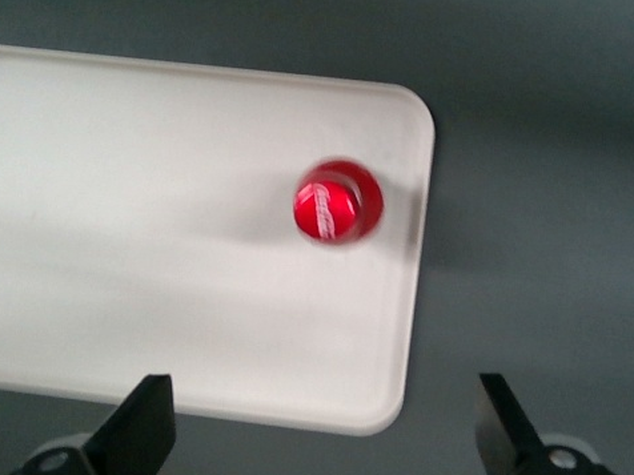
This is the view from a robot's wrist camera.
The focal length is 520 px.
What's the camera depth reading for point 232,145 (cm)?
Answer: 40.8 centimetres
80 centimetres — is point 204,273 closer than that to the camera?
Answer: Yes
Could you estimate how far the tray located at 120,222 is from the camera (cm)?
Answer: 42.3 centimetres
Tell me how far into the scene point 570,439 sits, measured from the camera. Report lengths in cm.
Answer: 41.3 centimetres
Find the distance between point 277,331 and the camera. Report lengths in cm.
Answer: 42.2 centimetres
Checking: how far is point 251,445 from my camera right now (cm)?
Answer: 43.7 centimetres
What's nearer the camera in this picture, point 100,431 or point 320,84?
Answer: Point 100,431
